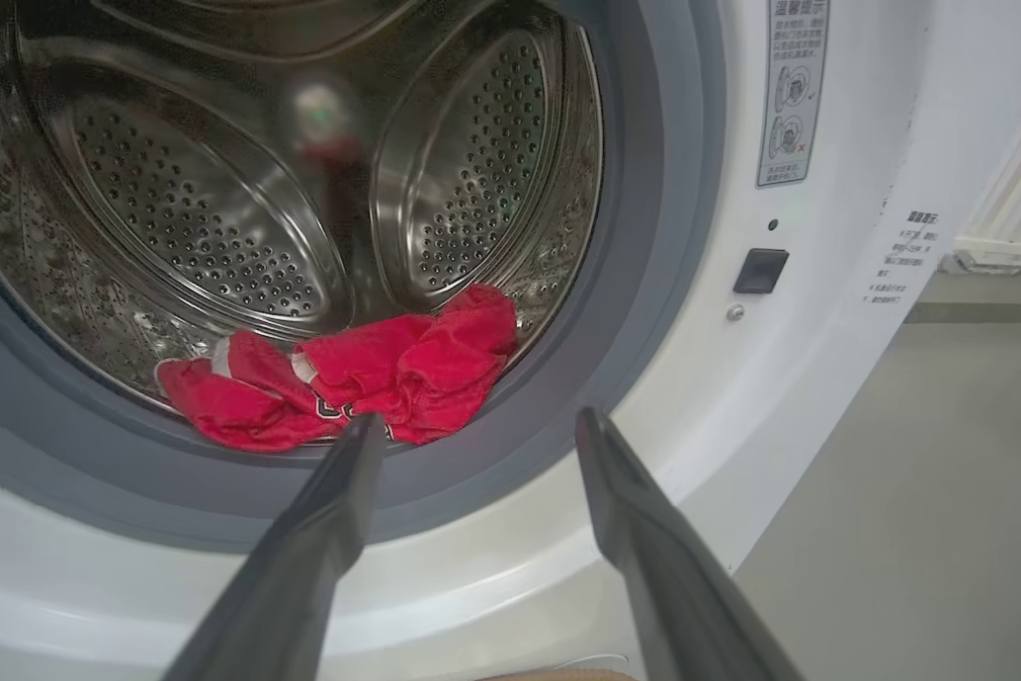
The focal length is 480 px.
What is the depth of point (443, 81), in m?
0.431
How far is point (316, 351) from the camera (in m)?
0.322
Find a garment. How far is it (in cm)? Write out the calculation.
Position in the image: (410, 367)
Edges: (188, 417), (514, 350)
Apparent span = sqrt((514 - 188)**2 + (417 - 350)**2) = 333 px
True span ~ 20.3 cm
Depth = focal length * true span / apparent span = 480 * 20.3 / 333 = 29.3 cm
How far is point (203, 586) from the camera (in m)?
0.267
